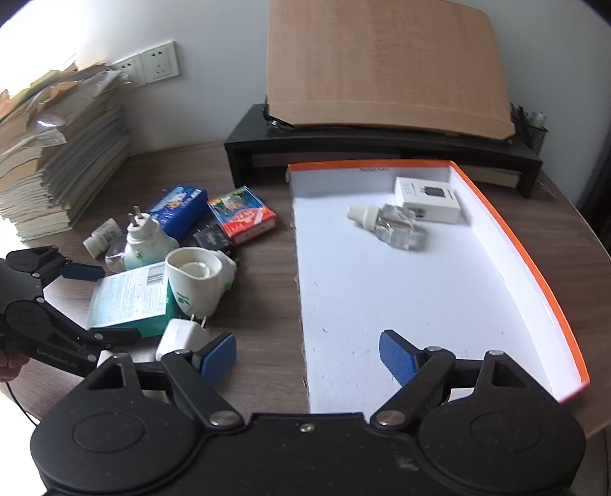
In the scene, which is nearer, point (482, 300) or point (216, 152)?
point (482, 300)

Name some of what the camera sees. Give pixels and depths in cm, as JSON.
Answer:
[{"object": "tray", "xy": [515, 244], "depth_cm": 23.6}]

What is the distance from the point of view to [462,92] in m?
0.327

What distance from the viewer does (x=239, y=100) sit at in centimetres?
49.4

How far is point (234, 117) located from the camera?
1.709 feet

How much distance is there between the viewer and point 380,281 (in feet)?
0.888

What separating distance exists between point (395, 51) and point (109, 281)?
0.486 meters

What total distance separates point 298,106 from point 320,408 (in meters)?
0.356

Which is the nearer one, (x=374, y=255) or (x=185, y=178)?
(x=374, y=255)

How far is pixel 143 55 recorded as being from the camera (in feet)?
1.288

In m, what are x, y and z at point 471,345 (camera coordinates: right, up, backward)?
(0.143, -0.068, -0.213)

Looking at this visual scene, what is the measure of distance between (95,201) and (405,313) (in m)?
0.567

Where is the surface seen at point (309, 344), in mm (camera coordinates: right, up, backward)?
(2, -64, -232)

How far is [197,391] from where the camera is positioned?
6.6cm

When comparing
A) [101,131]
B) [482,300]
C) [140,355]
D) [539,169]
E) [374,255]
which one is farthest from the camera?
[101,131]

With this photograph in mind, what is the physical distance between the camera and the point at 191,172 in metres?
0.460

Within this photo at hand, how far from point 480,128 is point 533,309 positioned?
0.274 metres

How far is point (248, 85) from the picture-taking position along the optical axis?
470mm
